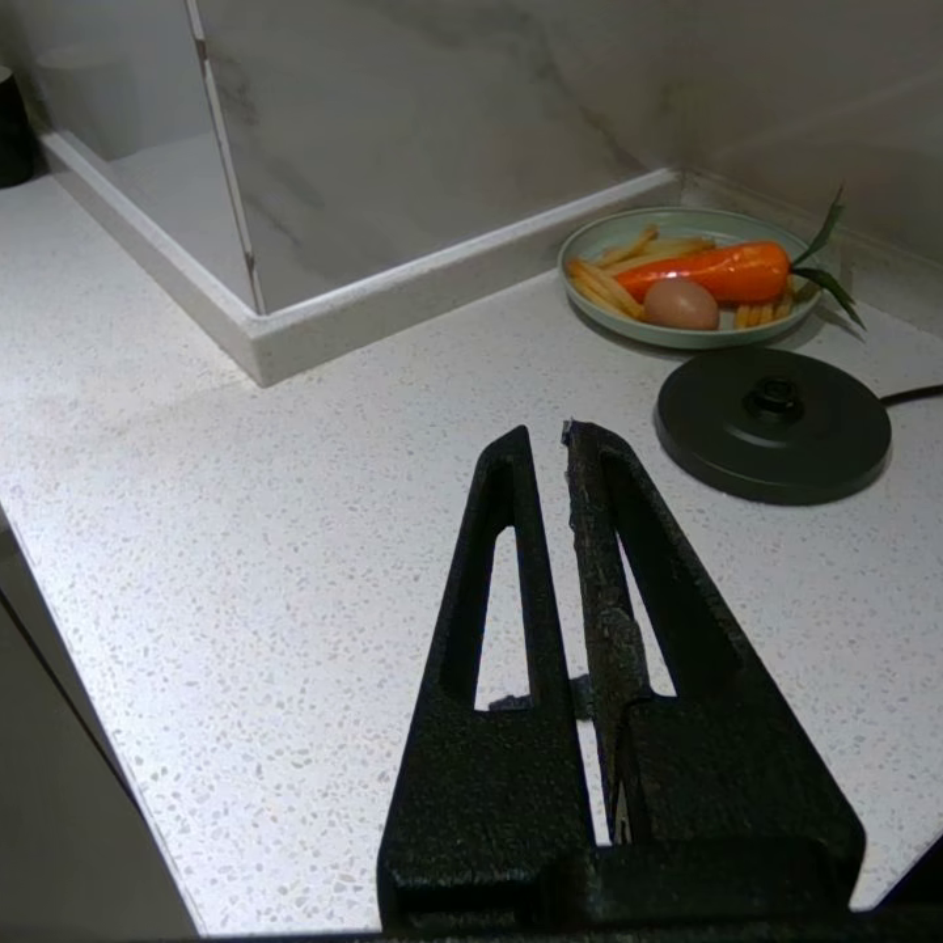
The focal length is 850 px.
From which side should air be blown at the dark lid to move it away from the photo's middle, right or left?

left

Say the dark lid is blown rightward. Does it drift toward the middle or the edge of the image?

the edge

